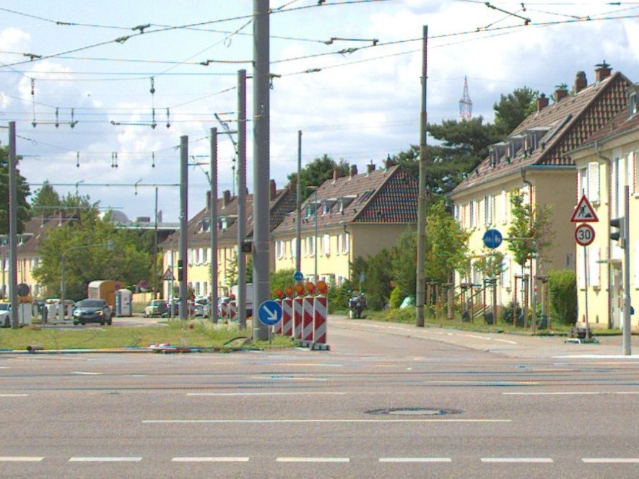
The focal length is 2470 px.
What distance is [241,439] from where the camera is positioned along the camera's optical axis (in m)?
18.5

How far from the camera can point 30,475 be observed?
16144 mm

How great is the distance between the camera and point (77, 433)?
1906 centimetres

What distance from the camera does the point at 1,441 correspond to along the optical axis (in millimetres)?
18461

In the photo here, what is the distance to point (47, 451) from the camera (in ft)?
58.2

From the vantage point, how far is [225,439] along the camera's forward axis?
18.5 meters

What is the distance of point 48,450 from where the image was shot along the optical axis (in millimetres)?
17801

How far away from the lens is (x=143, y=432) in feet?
62.4

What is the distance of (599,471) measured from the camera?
54.1ft

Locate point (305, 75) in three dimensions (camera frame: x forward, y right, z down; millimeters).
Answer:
(52240, -284, -3435)

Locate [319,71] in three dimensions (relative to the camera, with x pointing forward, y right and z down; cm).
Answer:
(5174, 1, -347)
